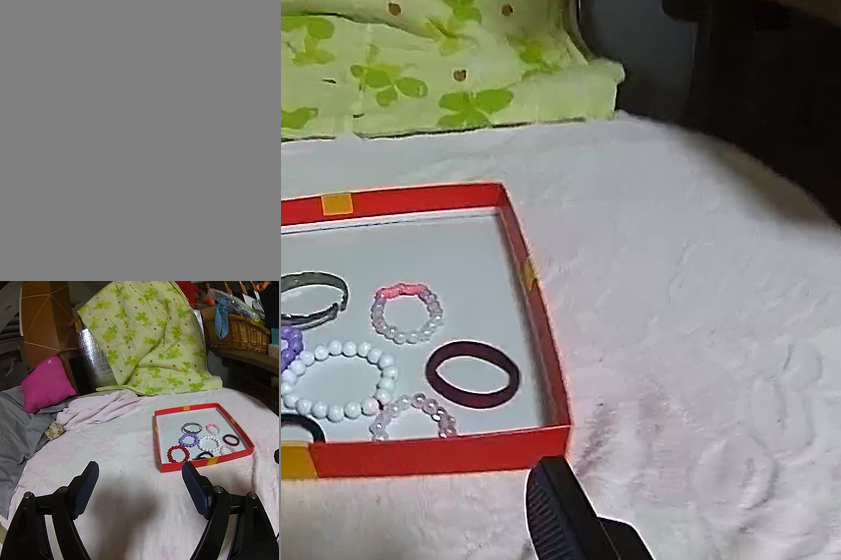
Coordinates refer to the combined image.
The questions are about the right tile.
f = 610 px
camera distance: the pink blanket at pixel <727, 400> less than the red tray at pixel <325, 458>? nope
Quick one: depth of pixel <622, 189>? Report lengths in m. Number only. 0.569
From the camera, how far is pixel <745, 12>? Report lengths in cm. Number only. 102.7
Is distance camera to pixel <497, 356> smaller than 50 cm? yep
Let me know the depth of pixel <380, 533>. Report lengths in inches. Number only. 9.8
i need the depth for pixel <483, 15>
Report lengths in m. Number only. 0.839
